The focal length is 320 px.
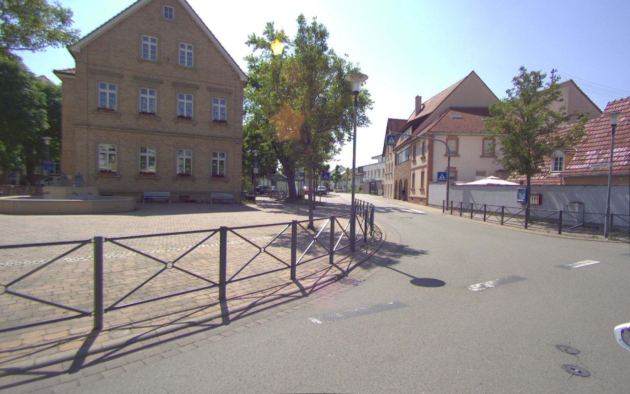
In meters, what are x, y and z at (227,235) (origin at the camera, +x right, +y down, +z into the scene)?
(-2.75, 1.06, 9.83)

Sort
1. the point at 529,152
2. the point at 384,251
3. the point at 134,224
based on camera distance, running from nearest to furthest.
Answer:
the point at 384,251 → the point at 134,224 → the point at 529,152

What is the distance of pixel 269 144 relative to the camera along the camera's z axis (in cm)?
3286

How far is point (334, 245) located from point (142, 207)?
1342 cm

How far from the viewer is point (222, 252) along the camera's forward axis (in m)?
7.34

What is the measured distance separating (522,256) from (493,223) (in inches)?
352

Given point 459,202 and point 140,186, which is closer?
point 140,186

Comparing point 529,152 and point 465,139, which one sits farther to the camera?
point 465,139

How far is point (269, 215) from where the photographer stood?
16.1m

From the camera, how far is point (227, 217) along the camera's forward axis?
46.1 ft

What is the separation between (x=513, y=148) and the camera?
1764cm

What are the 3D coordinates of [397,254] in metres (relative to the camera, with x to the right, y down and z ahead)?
(2.04, 1.35, 8.23)

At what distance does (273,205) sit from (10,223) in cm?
1431

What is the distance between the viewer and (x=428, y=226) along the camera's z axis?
14170 mm

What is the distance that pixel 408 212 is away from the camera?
20.7 m

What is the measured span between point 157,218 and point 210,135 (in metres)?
14.1

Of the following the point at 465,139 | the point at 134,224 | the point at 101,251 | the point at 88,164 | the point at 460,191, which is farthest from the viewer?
the point at 465,139

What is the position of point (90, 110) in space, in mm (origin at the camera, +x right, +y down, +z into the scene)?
(-15474, -5843, 21995)

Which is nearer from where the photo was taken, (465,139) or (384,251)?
(384,251)

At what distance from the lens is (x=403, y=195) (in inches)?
1714

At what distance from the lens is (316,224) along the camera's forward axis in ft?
42.7

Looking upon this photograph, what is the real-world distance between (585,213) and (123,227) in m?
19.7

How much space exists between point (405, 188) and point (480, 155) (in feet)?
41.2
